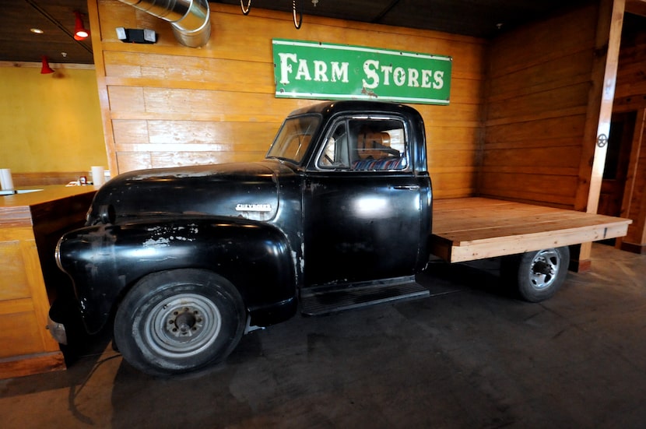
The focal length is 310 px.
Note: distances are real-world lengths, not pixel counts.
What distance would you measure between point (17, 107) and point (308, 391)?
8935mm

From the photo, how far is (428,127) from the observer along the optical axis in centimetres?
467

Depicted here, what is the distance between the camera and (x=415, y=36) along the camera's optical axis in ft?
14.3

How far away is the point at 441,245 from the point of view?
248 centimetres

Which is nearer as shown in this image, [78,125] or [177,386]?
[177,386]

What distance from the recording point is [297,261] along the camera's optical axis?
7.59 ft

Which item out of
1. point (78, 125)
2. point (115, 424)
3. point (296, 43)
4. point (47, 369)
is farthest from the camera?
point (78, 125)

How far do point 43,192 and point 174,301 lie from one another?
5.88 ft

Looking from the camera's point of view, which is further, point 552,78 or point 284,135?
point 552,78

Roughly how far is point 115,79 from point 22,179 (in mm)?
5899

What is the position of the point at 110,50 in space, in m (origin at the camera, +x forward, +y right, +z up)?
(3.34, -2.33, 1.79)

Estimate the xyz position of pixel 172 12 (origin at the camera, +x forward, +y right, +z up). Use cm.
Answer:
(273, -135, 180)

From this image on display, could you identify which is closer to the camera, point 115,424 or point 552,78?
point 115,424

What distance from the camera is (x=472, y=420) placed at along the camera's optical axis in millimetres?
1660

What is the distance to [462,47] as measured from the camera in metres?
4.67

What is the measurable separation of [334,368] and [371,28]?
4180mm

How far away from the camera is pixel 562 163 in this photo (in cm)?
394

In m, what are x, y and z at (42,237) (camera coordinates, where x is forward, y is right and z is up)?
(2.02, -1.86, -0.15)

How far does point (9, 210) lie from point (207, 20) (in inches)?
96.1

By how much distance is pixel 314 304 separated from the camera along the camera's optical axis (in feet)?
7.59

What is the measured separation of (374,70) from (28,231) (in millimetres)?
4021

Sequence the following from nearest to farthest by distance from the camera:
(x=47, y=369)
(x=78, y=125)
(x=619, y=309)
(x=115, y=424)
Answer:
1. (x=115, y=424)
2. (x=47, y=369)
3. (x=619, y=309)
4. (x=78, y=125)

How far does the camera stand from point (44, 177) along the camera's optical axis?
706cm
